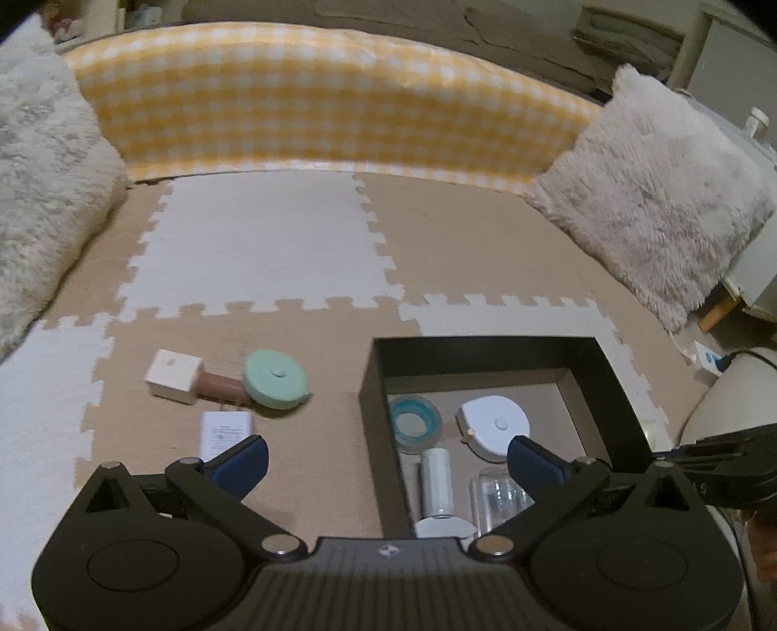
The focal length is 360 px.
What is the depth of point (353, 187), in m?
0.49
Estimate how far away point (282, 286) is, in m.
0.34
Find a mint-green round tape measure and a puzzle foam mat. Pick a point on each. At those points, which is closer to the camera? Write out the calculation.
Mint-green round tape measure: pixel (276, 380), depth ≈ 25.0 cm
Puzzle foam mat: pixel (258, 243), depth ≈ 37.3 cm
Comparison: 25.0 < 37.3
Closer: mint-green round tape measure
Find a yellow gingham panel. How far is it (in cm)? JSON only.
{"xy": [316, 97], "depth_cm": 39.1}
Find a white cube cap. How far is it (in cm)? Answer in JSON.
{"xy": [174, 375], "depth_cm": 23.5}
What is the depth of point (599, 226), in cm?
48.3
